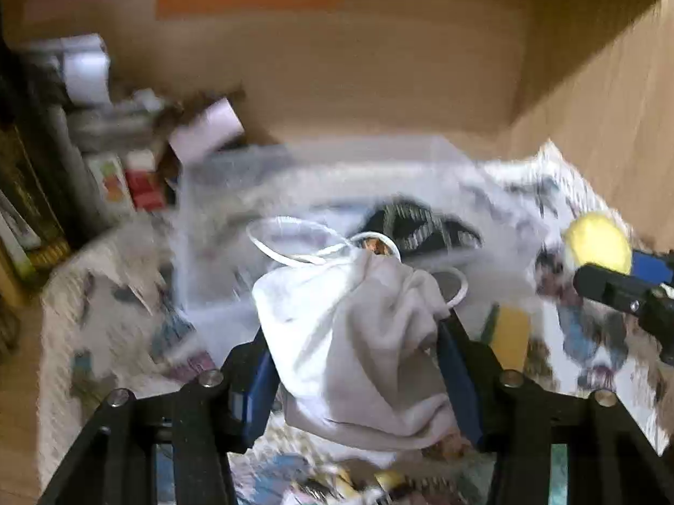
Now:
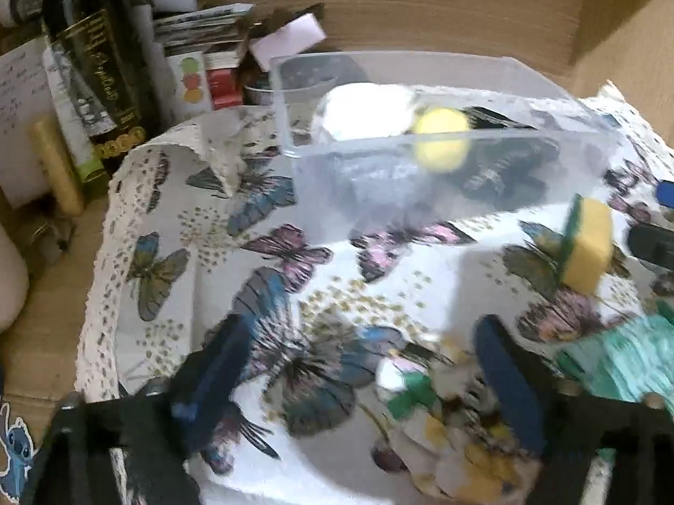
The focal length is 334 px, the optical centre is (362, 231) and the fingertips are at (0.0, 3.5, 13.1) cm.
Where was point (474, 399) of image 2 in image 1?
out of view
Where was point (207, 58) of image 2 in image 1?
[123, 159]
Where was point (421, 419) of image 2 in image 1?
out of view
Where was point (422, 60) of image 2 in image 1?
[343, 146]
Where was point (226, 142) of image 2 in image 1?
[142, 259]
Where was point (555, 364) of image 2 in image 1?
[454, 485]
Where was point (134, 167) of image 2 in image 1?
[62, 280]
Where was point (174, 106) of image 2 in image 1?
[98, 206]
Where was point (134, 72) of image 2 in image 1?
[52, 183]
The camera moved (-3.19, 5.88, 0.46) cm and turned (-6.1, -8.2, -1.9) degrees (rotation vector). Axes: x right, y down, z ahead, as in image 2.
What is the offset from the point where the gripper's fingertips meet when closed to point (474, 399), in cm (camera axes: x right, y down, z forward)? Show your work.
Match in image 1: out of view, so can't triangulate
Depth by eye ≈ 11.9 cm
Right of the camera ≈ 4.6 cm
Down from the camera ≈ 6.9 cm
Offset = (right, down, depth) − fingertips = (4.6, 6.9, 11.9) − (0.0, 3.5, 13.1) = (4.6, 3.4, -1.2) cm
Would the fingertips close on that exact spot? no
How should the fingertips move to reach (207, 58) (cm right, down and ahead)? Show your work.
Match in image 1: (123, 159)
Lens distortion: too large to triangulate
Depth by eye ≈ 24.4 cm
Right of the camera ≈ -13.8 cm
Down from the camera ≈ -15.5 cm
Offset = (right, down, depth) − fingertips = (-13.8, -15.5, 24.4) − (0.0, 3.5, 13.1) = (-13.8, -19.0, 11.3) cm
Would the fingertips close on that exact spot? no
